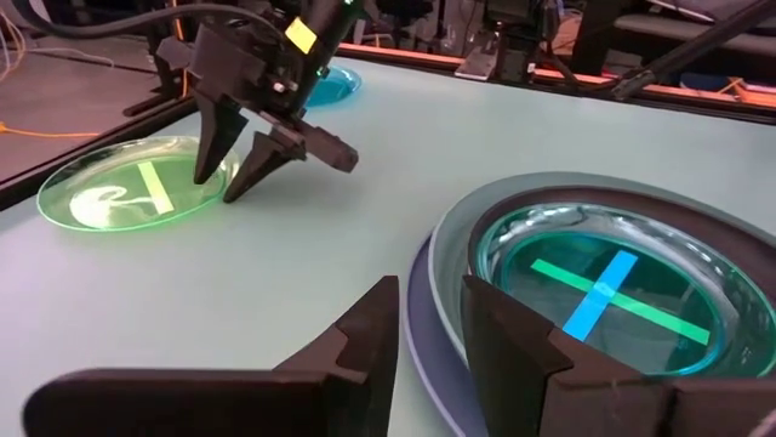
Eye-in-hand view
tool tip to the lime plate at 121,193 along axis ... 23.3 centimeters.
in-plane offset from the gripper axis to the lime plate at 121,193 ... Left: 24.8 centimeters and down: 3.7 centimeters.
